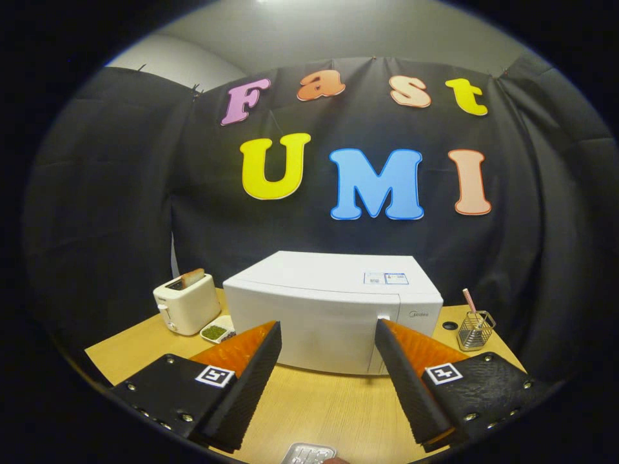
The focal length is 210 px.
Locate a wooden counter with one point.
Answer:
(311,406)

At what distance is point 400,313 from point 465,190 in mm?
635

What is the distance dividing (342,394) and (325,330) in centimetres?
16.8

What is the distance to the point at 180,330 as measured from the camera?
1.535 feet

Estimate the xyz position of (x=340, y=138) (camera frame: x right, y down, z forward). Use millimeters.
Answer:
(113, -417, 741)

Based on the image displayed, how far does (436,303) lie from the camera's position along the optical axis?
255 mm

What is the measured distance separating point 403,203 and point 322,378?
2.181 ft

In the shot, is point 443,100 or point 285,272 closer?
point 285,272

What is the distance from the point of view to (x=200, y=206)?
36.74 inches

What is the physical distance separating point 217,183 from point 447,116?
1061 mm

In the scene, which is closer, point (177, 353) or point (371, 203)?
point (177, 353)

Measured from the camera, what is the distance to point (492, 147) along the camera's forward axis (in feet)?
1.783

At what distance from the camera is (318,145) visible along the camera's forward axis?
0.771 meters

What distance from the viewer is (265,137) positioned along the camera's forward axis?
843 millimetres

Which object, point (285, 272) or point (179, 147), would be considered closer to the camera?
point (285, 272)

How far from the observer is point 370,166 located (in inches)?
28.21

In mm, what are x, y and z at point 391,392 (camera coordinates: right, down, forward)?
(145, 346, 260)

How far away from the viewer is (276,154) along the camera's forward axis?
2.702ft
